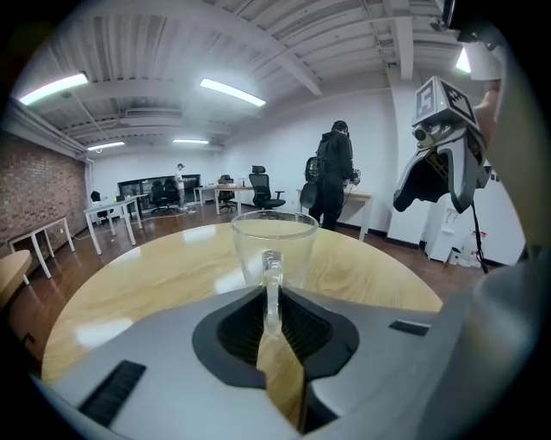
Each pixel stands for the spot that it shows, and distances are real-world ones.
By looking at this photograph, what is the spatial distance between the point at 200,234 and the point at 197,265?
154 millimetres

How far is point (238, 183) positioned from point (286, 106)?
7.279 feet

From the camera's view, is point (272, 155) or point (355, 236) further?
point (272, 155)

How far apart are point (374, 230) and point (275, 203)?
1.94 metres

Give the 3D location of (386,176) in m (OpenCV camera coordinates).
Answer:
(1.837, -0.696, 1.708)

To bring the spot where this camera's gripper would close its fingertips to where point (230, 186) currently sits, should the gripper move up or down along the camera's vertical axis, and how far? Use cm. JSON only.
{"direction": "up", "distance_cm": 79.7}

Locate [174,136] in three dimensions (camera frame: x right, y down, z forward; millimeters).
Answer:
(-3886, -3205, 3791)

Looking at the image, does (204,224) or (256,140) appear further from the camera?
(256,140)

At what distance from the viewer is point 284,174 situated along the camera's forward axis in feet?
10.37

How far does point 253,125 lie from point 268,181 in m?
2.21

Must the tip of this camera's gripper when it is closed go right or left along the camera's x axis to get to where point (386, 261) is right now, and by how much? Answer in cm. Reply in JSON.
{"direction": "right", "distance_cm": 20.6}

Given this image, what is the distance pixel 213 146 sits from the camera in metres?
4.75

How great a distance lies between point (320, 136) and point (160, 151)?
552.1cm

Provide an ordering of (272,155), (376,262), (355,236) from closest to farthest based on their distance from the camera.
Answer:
(376,262), (355,236), (272,155)

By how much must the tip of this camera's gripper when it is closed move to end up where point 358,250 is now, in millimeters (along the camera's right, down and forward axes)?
(172, 15, 137)

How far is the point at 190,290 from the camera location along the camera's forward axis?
5.80 inches

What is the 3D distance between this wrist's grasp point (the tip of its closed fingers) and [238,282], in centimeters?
9.6

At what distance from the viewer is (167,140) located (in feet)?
12.06

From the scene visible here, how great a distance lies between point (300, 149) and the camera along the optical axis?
105.12 inches

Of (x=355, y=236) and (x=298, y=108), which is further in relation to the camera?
(x=298, y=108)

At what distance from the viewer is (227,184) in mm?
3338

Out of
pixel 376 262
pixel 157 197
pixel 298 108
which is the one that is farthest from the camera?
pixel 157 197

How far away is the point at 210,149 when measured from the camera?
186.98 inches

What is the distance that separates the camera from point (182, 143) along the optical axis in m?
4.13

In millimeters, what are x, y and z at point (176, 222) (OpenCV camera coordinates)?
(-2411, 88, 2774)

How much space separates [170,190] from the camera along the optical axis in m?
3.77

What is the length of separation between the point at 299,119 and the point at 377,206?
2.42 meters
